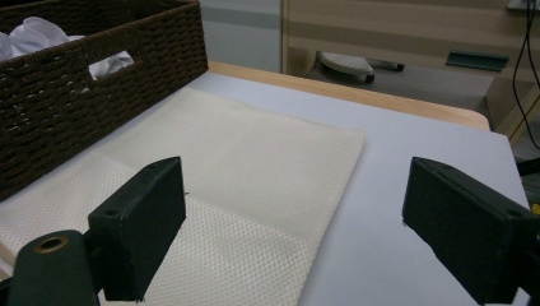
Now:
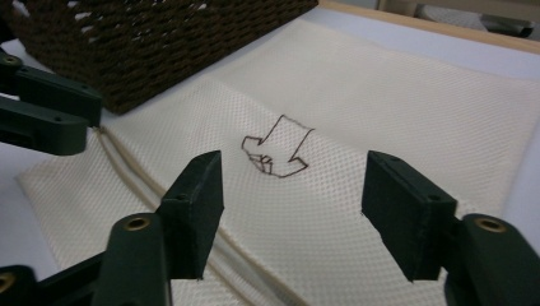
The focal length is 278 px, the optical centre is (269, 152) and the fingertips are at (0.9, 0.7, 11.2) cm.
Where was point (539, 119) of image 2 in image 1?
[358, 160]
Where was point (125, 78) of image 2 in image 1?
[1, 166]
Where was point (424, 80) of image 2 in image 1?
[283, 136]
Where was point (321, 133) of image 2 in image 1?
[195, 195]
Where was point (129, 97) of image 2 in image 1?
[8, 183]
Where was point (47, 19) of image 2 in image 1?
out of view
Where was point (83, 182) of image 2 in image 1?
out of view
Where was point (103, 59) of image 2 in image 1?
out of view
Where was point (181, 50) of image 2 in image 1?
[66, 131]
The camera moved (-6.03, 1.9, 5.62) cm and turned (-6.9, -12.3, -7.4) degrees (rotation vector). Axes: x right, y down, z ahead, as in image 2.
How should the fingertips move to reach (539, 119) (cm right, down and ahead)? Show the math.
Match in image 1: (358, 160)
Lens distortion: small
Without the rotation = (358, 160) rotated by (6.9, 12.3, 7.4) degrees = (430, 142)
Disparity in x = 430 - 539 = -109 px
Pixels from centre = 430 - 269 = 161 px
Depth = (focal length * move right - pixels from centre * move ahead) / disparity = (278 * (-6.03) - 161 * 5.62) / (-109) = (-1676.34 - 904.82) / (-109) = -2581.16 / (-109) = 23.7 cm
Right of the camera: about 23.2 cm
Down from the camera: about -2.9 cm
Offset = (right, down, depth) - fingertips = (23.2, -2.9, 23.7) - (0.9, 0.7, 11.2) = (22.3, -3.6, 12.5) cm
Between the fingers? no
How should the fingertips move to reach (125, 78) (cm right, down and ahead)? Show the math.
Match in image 1: (1, 166)
Lens distortion: small
Without the rotation = (1, 166) rotated by (6.9, 12.3, 7.4) degrees = (98, 107)
Disparity in y = 107 - 78 = 29 px
Pixels from centre = 107 - 152 = -45 px
Depth = (focal length * move down - pixels from centre * move ahead) / disparity = (278 * 1.9 - (-45) * 5.62) / 29 = (528.2 - (-252.9)) / 29 = 781.1 / 29 = 26.9 cm
Right of the camera: about -14.1 cm
Down from the camera: about -7.3 cm
Offset = (right, down, depth) - fingertips = (-14.1, -7.3, 26.9) - (0.9, 0.7, 11.2) = (-15.0, -8.0, 15.7) cm
Between the fingers? no
